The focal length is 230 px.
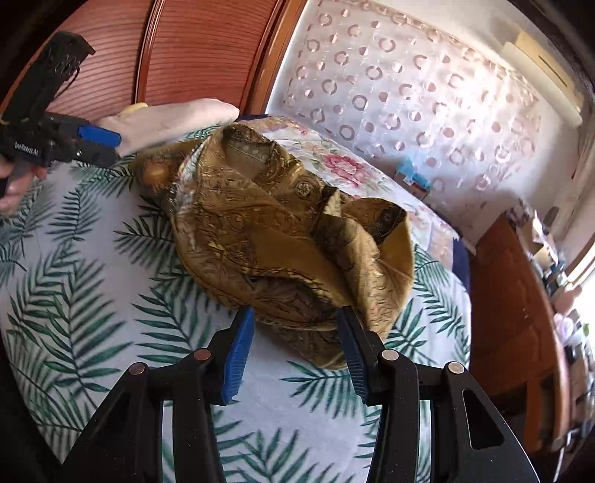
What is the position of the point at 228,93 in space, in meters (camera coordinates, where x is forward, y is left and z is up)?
(0.958, 0.360, 0.822)

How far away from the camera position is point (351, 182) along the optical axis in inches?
42.27

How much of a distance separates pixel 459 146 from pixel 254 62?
5.221ft

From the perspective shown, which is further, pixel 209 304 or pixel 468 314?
pixel 468 314

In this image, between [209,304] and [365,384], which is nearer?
[365,384]

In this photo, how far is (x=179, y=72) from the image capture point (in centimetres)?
63.8

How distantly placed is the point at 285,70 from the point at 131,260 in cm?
223.9

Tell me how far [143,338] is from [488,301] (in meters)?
1.631

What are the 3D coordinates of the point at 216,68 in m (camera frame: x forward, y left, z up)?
(0.774, 0.377, 0.857)

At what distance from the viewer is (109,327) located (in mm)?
141

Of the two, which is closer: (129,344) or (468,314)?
(129,344)

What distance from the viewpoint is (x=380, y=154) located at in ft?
5.655

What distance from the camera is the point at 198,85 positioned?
2.527ft

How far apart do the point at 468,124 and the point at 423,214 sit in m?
1.009

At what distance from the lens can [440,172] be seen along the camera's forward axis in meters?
1.552

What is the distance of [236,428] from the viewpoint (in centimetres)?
13.6

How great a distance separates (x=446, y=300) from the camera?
0.325m

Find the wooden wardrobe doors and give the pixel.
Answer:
(193, 55)
